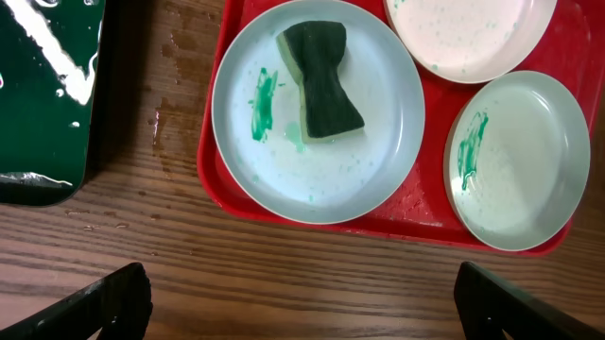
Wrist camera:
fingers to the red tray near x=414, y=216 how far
About 240 mm.
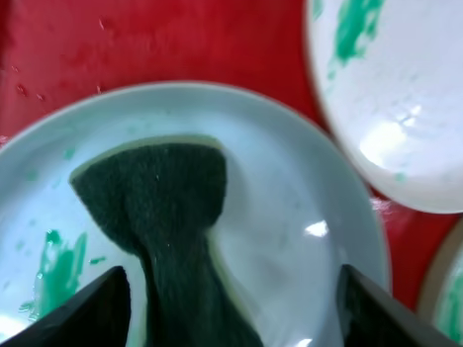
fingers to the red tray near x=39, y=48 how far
About 108 mm.
